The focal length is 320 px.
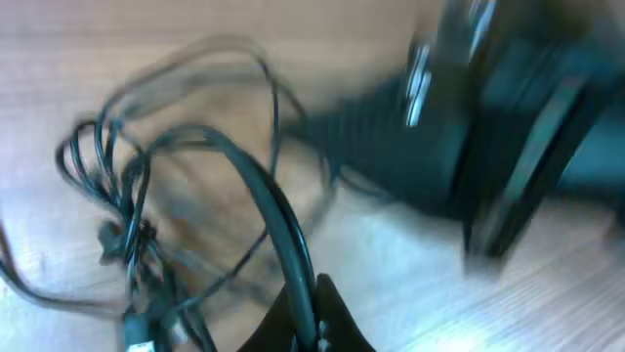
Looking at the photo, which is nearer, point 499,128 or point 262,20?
point 499,128

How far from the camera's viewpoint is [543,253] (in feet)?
1.090

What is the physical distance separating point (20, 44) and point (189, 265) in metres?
0.181

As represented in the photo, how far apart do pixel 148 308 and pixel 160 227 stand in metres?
0.050

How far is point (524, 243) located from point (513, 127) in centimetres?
29.9

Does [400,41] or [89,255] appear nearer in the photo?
[89,255]

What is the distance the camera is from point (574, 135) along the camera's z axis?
88 millimetres

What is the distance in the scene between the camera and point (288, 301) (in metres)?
0.072

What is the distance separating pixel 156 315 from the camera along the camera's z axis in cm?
19.2

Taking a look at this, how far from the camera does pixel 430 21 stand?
0.363 metres

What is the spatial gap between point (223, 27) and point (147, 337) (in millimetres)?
232

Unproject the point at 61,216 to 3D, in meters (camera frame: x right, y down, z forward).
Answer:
(-0.152, 0.024, 0.189)

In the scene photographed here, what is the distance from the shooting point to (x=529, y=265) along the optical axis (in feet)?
1.052

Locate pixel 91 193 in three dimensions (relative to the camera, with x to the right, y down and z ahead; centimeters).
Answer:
(-14.0, 1.0, 19.8)

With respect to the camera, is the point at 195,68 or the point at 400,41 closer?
the point at 195,68

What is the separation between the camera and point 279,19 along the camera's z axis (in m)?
0.286

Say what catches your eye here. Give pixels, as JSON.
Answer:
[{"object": "cables", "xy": [123, 211]}]

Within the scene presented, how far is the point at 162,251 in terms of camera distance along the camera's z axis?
0.669ft
